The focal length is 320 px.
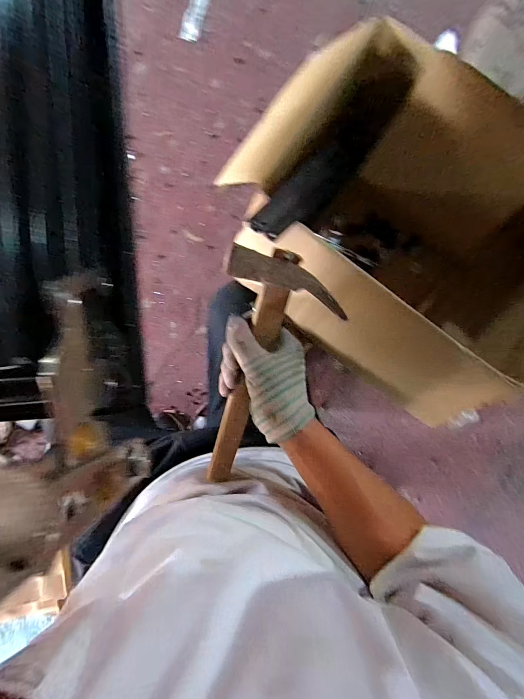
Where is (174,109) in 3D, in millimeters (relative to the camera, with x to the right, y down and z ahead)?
(-284, -776, 1030)

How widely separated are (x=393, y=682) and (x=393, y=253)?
62.1 cm

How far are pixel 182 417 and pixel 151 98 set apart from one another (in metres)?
1.020

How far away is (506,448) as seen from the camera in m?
1.037

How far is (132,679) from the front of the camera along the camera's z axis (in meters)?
0.182

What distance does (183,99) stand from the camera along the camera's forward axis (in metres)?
1.040

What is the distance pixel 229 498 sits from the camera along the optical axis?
1.189 ft

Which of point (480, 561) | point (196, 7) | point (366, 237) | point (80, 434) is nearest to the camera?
point (80, 434)

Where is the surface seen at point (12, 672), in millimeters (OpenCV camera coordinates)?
(-136, 177, 174)

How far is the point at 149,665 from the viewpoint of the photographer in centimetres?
19.0

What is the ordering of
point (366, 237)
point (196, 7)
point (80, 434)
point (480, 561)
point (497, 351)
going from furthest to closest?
point (196, 7)
point (366, 237)
point (497, 351)
point (480, 561)
point (80, 434)

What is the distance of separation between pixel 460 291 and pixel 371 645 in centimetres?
59.9

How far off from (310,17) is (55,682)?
5.245 ft

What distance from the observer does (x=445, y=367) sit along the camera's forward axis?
49.4 cm

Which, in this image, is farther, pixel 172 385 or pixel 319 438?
pixel 172 385

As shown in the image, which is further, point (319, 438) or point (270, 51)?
point (270, 51)

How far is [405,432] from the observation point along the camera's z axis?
101.5 centimetres

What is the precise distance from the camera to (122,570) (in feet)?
0.953

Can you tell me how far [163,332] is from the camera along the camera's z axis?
3.328 feet

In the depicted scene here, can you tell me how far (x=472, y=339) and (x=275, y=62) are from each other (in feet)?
3.678

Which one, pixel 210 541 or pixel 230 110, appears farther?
pixel 230 110

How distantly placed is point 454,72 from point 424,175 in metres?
0.135

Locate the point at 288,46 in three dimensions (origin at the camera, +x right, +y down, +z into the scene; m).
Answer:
(0.089, -1.021, 1.074)
